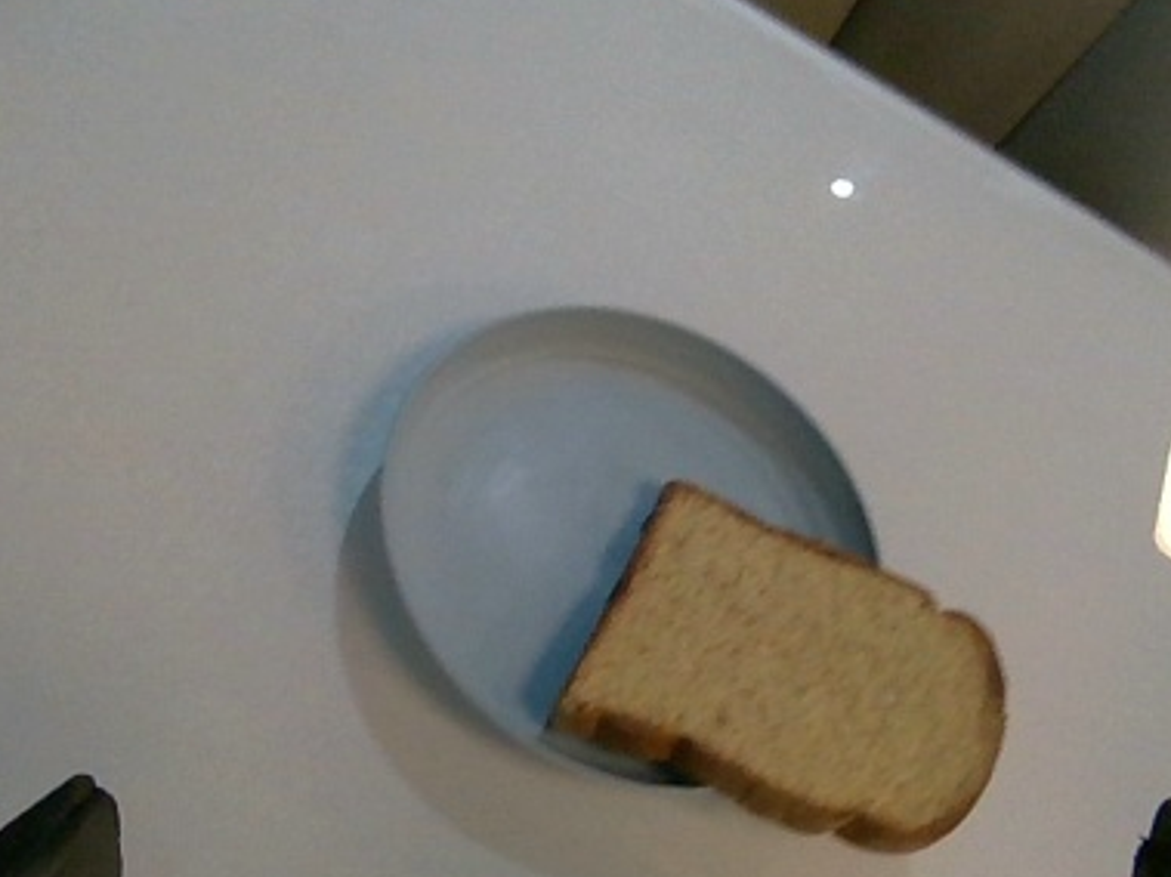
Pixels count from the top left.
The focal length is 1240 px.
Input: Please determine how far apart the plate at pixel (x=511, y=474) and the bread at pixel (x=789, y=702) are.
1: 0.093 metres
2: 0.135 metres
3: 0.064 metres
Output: 2
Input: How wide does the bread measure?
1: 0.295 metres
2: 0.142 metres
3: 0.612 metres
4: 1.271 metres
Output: 2
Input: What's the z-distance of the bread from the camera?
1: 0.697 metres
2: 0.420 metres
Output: 2
